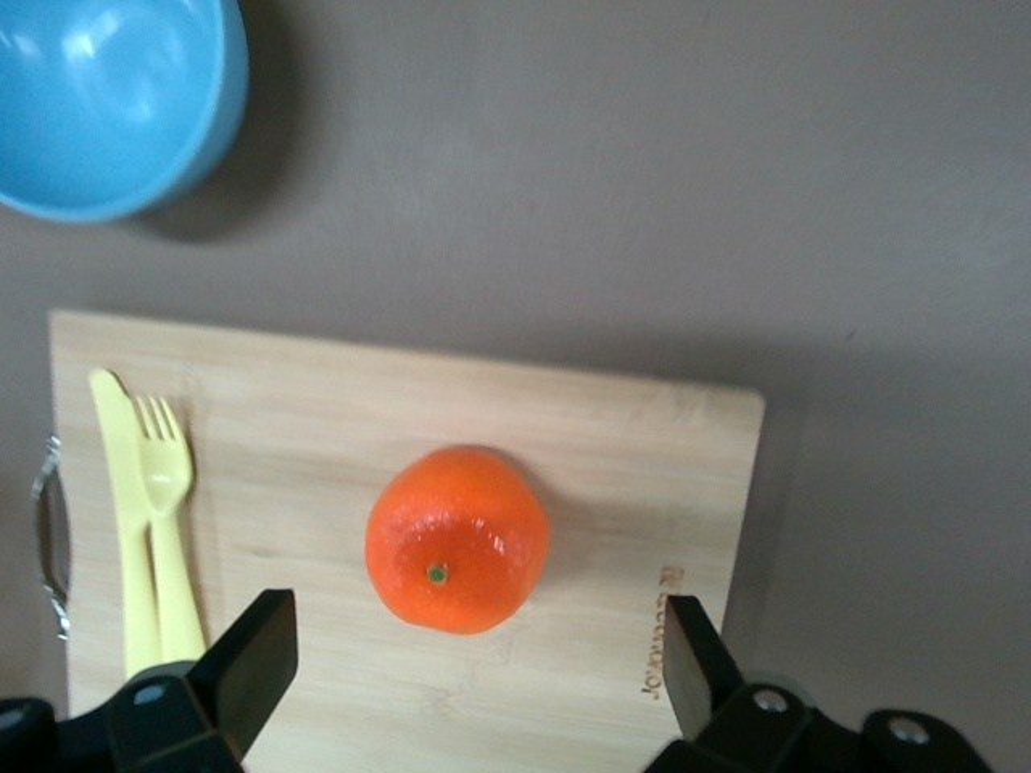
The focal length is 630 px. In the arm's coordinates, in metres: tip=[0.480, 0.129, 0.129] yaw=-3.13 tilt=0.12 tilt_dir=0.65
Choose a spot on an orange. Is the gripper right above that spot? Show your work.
Orange: at (456, 535)
Where the gripper would land: (513, 519)
Offset right in the image: about -0.021 m
Offset up in the image: about -0.003 m
Image right, in the arm's axes = (cos(yaw), sin(yaw)) = (cos(-3.13), sin(-3.13)) = (-1.000, -0.012)
Image up, in the arm's axes = (-sin(yaw), cos(yaw)) = (0.012, -1.000)
Move = offset right * image right + offset up * image up = -0.021 * (-1.000, -0.012) + (-0.003) * (0.012, -1.000) = (0.021, 0.003) m
New position = tip + move = (0.480, 0.129) + (0.021, 0.003) = (0.501, 0.132) m
Distance to move = sqrt(0.021^2 + 0.003^2) = 0.021 m
Lined up (within 0.02 m)? 0.021 >= 0.02, so no
